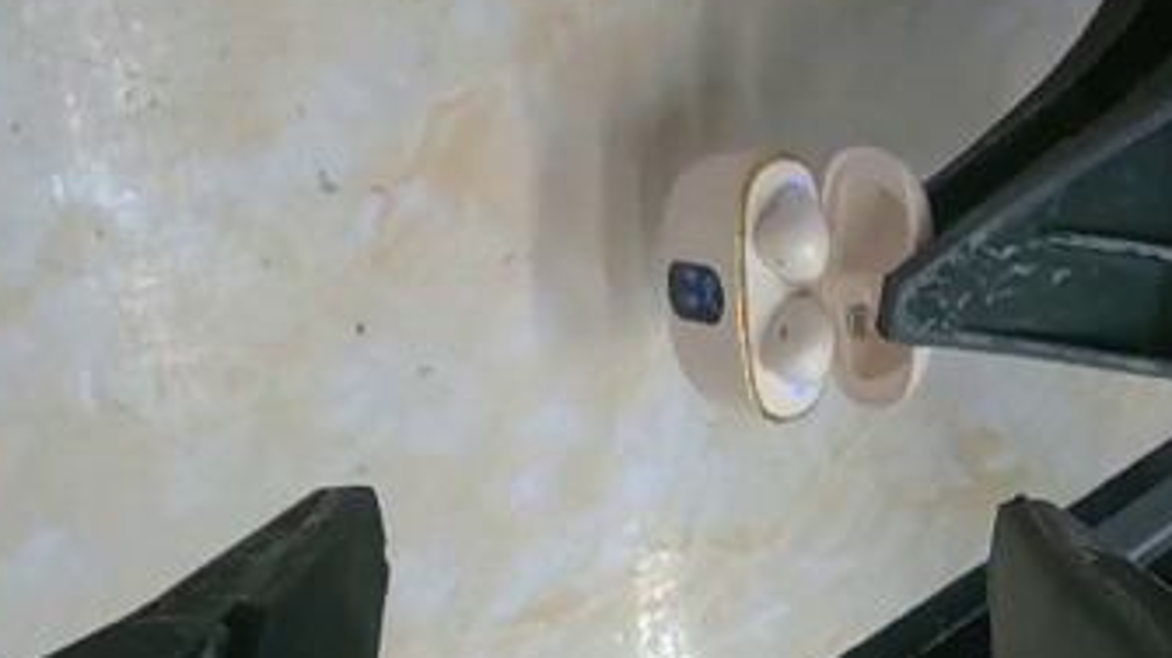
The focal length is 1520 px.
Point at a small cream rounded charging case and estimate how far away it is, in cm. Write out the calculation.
Location: (788, 239)
Opposite edges: (793, 157), (800, 416)
Size in pixels = sqrt((800 - 793)^2 + (416 - 157)^2) = 259 px
Physical size ≈ 5.1 cm
Depth = focal length * physical size / size in pixels = 1520 * 5.1 / 259 = 29.9 cm
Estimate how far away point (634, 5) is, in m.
0.313
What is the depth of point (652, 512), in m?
0.360
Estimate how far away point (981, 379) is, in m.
0.445
